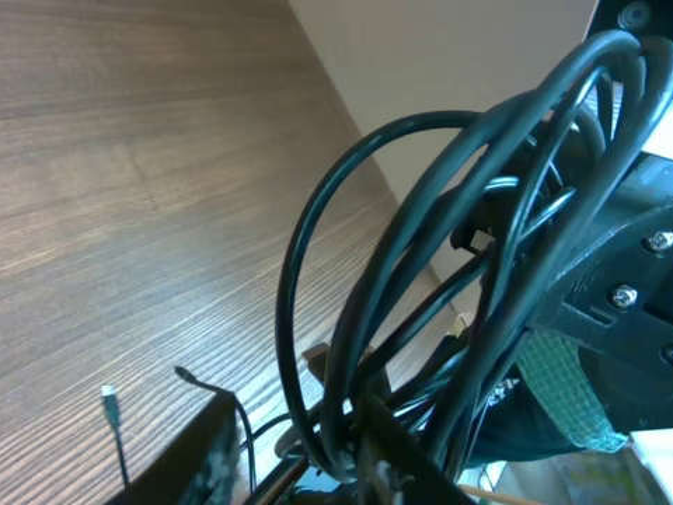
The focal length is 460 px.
Operator: Report the depth value at the spot at pixel (x=225, y=246). Use centimeters. Tell me briefly.
Robot: Looks like 58.1 cm.
Operator: The spot at pixel (x=199, y=385) is how far from the spot at pixel (x=198, y=45) (centimeters)? Tell me briefly.
Robot: It's about 48.8 cm.
Operator: ok so the spot at pixel (x=199, y=385) and the spot at pixel (x=198, y=45), which one is further away from the camera in this shot
Tell me briefly.
Robot: The spot at pixel (x=198, y=45) sits farther back.
Operator: What is the depth value of the spot at pixel (x=285, y=202) (centimeters)? Tell me briefly.
Robot: That's 68.4 cm.
